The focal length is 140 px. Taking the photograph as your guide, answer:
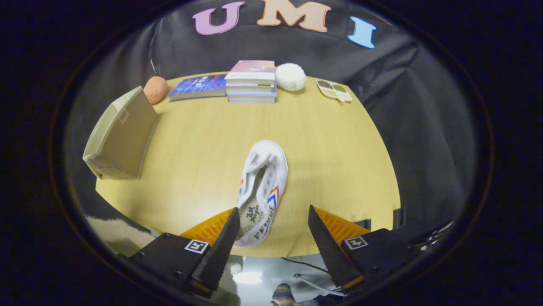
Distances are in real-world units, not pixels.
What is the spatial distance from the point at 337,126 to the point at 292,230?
0.385 m

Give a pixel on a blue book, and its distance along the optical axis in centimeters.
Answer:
[199, 87], 41.6 centimeters

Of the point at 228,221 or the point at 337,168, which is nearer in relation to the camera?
the point at 228,221

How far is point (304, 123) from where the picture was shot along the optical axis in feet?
1.345

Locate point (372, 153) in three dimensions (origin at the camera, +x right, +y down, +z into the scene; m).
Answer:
(0.327, -0.019, 0.384)

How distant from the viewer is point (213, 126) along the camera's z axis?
0.364m

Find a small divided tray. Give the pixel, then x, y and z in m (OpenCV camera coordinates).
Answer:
(334, 90), at (0.274, -0.360, 0.528)

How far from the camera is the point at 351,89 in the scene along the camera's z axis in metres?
0.671

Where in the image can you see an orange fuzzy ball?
(155, 89)

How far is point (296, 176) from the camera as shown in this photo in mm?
317

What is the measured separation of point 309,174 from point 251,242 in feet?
0.696

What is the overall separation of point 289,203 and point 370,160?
0.309m

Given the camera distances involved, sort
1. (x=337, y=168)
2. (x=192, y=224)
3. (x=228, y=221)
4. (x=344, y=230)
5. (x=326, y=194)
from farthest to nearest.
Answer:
1. (x=337, y=168)
2. (x=326, y=194)
3. (x=192, y=224)
4. (x=228, y=221)
5. (x=344, y=230)

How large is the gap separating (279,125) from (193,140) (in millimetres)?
250

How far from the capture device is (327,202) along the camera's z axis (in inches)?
11.45

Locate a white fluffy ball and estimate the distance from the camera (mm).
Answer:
(290,76), 414 mm

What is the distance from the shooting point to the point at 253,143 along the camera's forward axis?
0.349 meters

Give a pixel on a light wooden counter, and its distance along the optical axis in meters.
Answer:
(203,144), 0.329 meters

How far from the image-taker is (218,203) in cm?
26.5

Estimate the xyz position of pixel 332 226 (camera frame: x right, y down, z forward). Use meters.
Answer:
(0.050, 0.068, 0.100)

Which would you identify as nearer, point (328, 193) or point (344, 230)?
point (344, 230)

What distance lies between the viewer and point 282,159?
296mm
